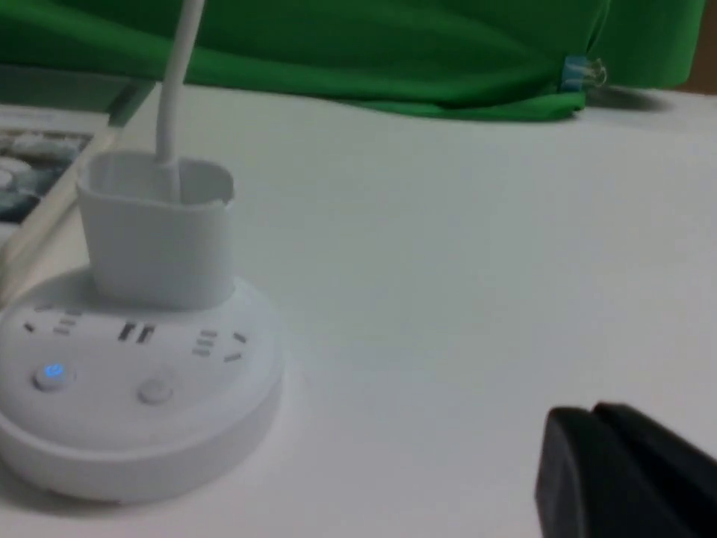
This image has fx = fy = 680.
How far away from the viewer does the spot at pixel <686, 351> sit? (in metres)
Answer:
0.386
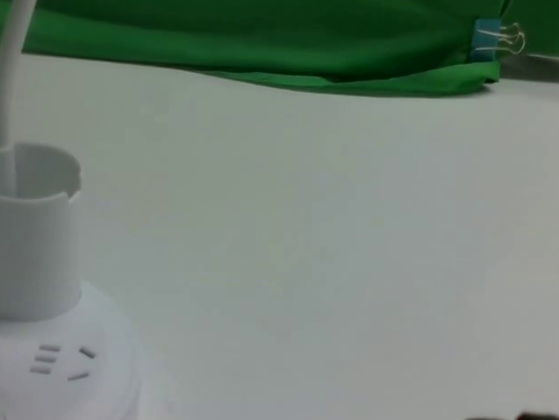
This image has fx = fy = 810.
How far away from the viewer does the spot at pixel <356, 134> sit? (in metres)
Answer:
0.589
